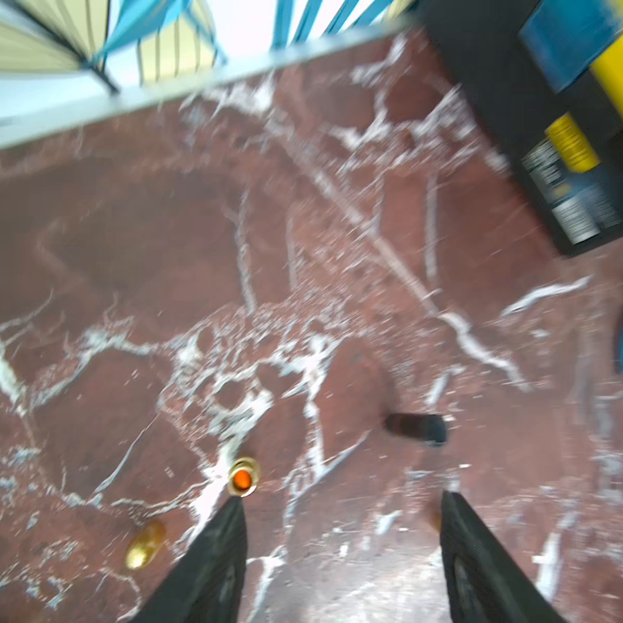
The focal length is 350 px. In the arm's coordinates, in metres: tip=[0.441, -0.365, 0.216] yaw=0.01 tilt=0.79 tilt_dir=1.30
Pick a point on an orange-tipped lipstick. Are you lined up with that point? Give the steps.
Orange-tipped lipstick: at (244, 478)
Where the gripper would land if lowered straight down: (277, 448)
Gap right in the picture ≈ -0.025 m
Gap up in the picture ≈ -0.013 m
Picture right, in the arm's axes = (cos(yaw), sin(yaw)) = (cos(0.01), sin(0.01)) = (1.000, 0.010)
Picture up, in the arm's axes = (-sin(yaw), cos(yaw)) = (-0.010, 1.000)
Move = gap right × picture right + gap up × picture up = -0.025 × (1.000, 0.010) + (-0.013) × (-0.010, 1.000) = (-0.025, -0.013) m
Goal = tip + move = (0.441, -0.365) + (-0.025, -0.013) = (0.416, -0.378) m
Distance to move = √((-0.025)² + (-0.013)²) = 0.028 m
Lined up (within 0.02 m)? 0.028 ≥ 0.02, so no
